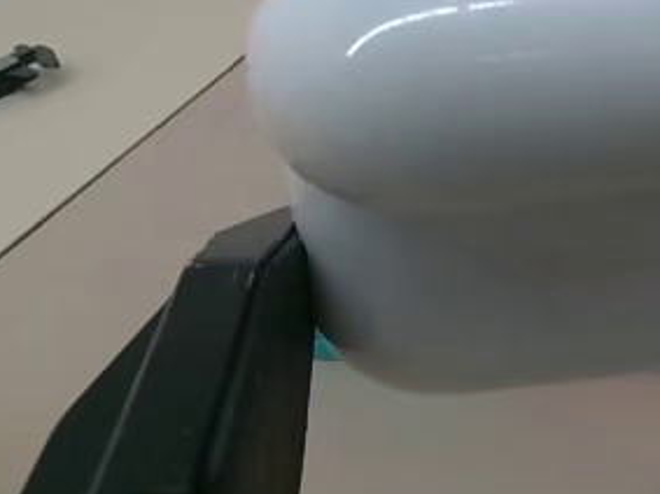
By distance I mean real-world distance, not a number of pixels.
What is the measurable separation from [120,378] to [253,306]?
12 millimetres

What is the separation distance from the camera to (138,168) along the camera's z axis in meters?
0.43

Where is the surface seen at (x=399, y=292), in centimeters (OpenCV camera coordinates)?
(0.7, 0.4, 8.9)

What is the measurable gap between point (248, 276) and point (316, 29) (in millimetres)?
22

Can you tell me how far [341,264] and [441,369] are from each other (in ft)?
0.05

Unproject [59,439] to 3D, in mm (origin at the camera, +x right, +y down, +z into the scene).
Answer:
(-19, 14, 70)

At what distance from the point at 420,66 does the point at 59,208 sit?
1.206 feet

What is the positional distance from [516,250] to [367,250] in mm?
14

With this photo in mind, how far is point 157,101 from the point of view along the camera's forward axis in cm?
49.9

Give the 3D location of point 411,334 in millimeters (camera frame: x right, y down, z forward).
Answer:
(8, 9, 91)

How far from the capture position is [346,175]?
76 millimetres

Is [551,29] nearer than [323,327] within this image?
Yes

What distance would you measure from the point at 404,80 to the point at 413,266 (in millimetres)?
21

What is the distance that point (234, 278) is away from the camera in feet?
0.27

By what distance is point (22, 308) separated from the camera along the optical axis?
34.5 cm

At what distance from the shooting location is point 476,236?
84 millimetres

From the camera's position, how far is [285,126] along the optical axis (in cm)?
7.6

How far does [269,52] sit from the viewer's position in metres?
0.07

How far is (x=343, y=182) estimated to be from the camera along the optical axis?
0.08 meters
